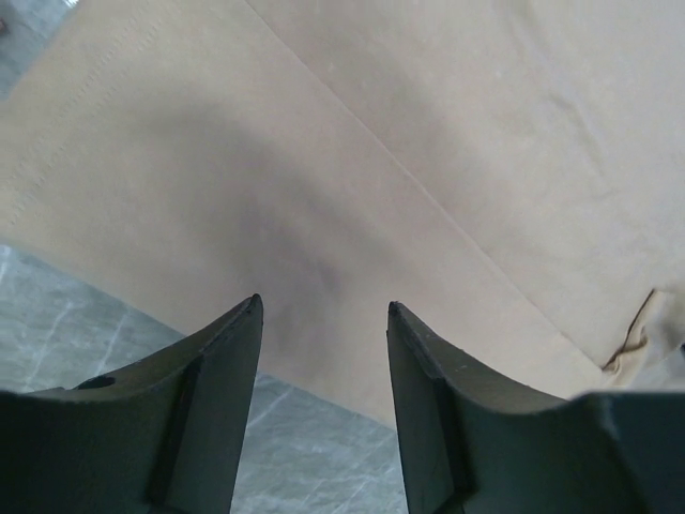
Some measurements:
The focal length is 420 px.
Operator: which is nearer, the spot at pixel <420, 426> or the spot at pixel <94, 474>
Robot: the spot at pixel <94, 474>
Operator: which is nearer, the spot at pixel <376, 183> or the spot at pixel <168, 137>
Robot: the spot at pixel <168, 137>
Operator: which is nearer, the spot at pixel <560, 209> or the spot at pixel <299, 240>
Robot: the spot at pixel <299, 240>
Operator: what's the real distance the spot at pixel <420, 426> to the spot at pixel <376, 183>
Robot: roughly 14.1 cm
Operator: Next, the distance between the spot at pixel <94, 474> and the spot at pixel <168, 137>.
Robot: roughly 13.8 cm
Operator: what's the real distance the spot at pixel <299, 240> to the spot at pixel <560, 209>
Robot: roughly 17.5 cm
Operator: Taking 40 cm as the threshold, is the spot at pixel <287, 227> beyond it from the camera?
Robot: no
